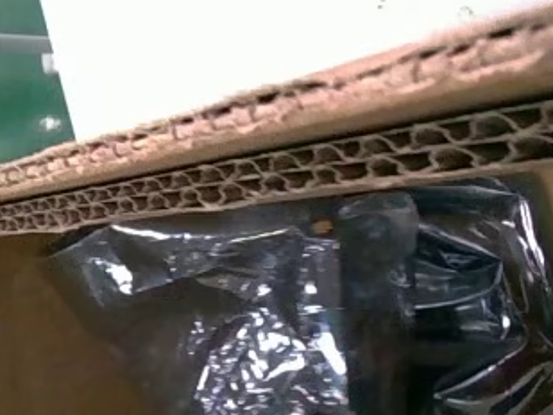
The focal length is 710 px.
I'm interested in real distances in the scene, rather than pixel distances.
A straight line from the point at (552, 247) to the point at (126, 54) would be 9.4 inches long.
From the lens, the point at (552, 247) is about 8.3 inches away.
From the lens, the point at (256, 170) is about 3.4 inches away.
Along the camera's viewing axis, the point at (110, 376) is 10.6 inches out.
